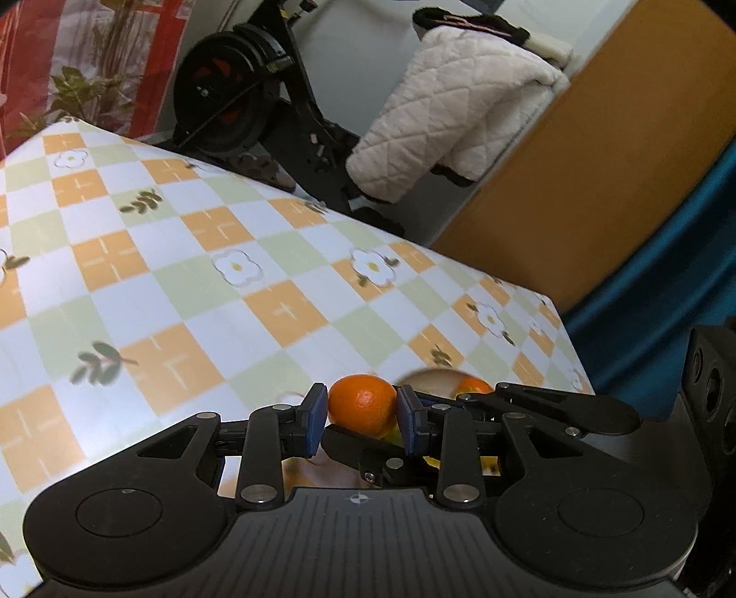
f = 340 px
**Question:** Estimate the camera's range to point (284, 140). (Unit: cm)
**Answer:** 97.1

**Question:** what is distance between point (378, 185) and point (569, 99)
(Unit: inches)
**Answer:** 17.8

